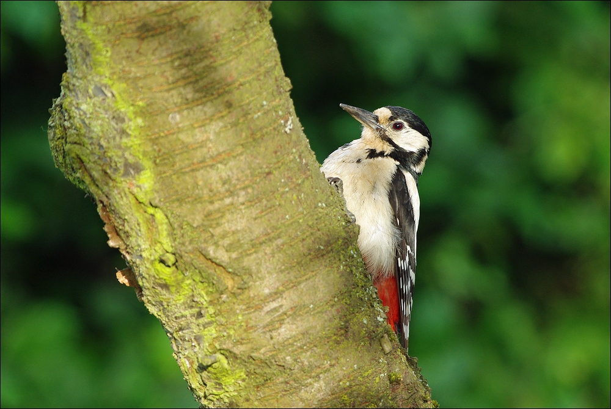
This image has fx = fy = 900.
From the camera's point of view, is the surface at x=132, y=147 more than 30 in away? No.
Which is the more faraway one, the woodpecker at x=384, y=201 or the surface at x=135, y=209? The woodpecker at x=384, y=201.
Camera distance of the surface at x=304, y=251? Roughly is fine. Around 41 cm.
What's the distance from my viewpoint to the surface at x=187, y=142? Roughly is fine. Around 40 cm.
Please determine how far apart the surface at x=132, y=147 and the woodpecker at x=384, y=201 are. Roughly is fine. Around 27 cm.
